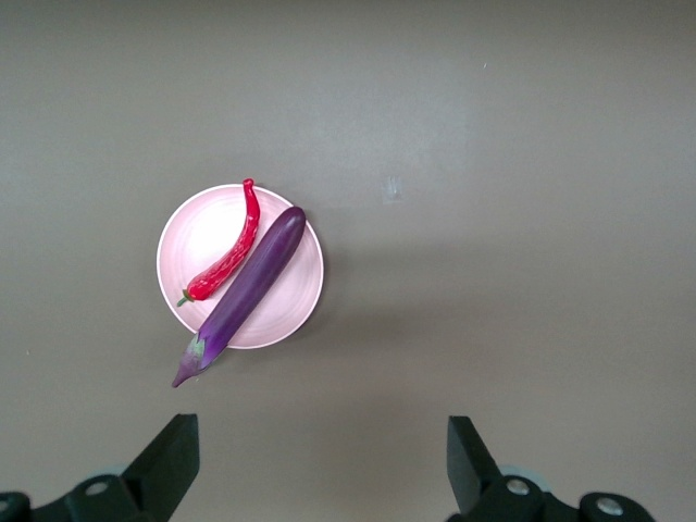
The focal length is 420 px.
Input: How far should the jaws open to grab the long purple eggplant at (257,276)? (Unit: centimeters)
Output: Best guess: 3.7 centimeters.
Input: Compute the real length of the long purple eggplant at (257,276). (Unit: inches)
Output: My estimate is 9.5 inches.
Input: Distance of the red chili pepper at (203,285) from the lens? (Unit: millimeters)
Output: That's 501 millimeters.
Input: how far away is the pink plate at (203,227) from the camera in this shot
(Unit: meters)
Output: I'd estimate 0.509 meters.
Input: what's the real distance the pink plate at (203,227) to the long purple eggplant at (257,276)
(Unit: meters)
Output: The distance is about 0.098 meters.
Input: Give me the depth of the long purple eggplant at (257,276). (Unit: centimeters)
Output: Depth: 47.8 centimeters.
